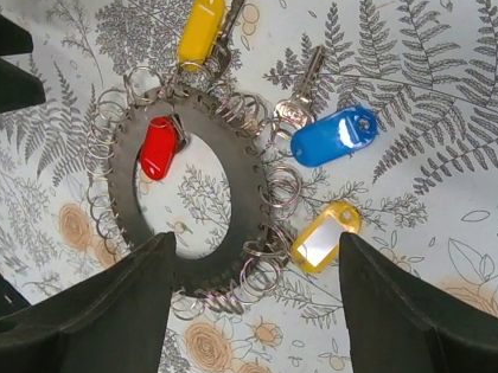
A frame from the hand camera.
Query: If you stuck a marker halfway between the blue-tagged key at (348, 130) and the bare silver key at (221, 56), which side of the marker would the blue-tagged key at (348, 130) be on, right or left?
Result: Right
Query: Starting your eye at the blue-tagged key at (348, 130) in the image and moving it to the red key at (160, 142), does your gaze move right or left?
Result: Left
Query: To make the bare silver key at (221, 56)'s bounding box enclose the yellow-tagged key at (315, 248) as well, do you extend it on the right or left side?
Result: Right
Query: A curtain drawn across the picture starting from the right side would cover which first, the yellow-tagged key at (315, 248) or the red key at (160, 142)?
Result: The yellow-tagged key
